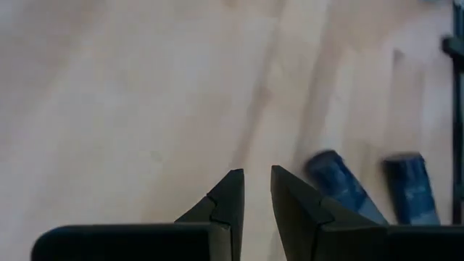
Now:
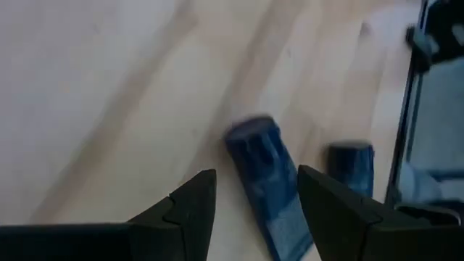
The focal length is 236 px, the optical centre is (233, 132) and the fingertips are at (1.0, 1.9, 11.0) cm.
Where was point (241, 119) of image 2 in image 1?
[311, 155]
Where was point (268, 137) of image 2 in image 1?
[335, 164]
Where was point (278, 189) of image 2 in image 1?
[350, 200]
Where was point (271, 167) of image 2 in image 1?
[341, 186]
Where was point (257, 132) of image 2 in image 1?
[325, 162]
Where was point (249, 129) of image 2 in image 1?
[319, 161]
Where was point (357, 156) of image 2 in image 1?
[408, 165]
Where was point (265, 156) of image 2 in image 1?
[335, 179]
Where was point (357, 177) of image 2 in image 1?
[414, 182]
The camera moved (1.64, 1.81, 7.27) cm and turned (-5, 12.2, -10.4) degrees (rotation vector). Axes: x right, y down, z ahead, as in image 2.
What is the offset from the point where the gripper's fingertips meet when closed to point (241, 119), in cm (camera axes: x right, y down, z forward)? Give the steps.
Same point in image 1: (311, 155)
Lens distortion: small
Without the rotation = (311, 155) rotated by (5, -12.2, 10.4) degrees = (255, 142)
Parallax in y = 142 - 119 = 23 px
Pixels from centre = 142 - 132 = 10 px
Depth = (focal length * move down - pixels from centre * move ahead) / parallax = (236 * 1.81 - 10 * 7.27) / 23 = (427.16 - 72.7) / 23 = 354.46 / 23 = 15.4 cm
Right of the camera = (x - centre x) * depth / focal length = (241 - 233) * 15.4 / 236 = 0.5 cm
Down from the camera = (y - centre y) * depth / focal length = (119 - 132) * 15.4 / 236 = -0.8 cm
From the fingertips = (right, down, depth) - fingertips = (0.5, -0.8, 15.4) - (1.0, 1.9, 11.0) = (-0.5, -2.7, 4.4) cm
Would closing now pinch that exact spot? no
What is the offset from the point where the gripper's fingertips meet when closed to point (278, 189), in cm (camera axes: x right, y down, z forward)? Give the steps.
Same point in image 1: (350, 200)
Lens distortion: small
Without the rotation = (350, 200) rotated by (5, -12.2, 10.4) degrees = (280, 188)
Parallax in x = 280 - 278 = 2 px, too small to triangulate
Estimated depth: about 13.1 cm
Right of the camera = (x - centre x) * depth / focal length = (278 - 233) * 13.1 / 236 = 2.5 cm
Down from the camera = (y - centre y) * depth / focal length = (189 - 132) * 13.1 / 236 = 3.2 cm
From the fingertips = (right, down, depth) - fingertips = (2.5, 3.2, 13.1) - (1.0, 1.9, 11.0) = (1.5, 1.3, 2.1) cm
Would closing now pinch that exact spot? no
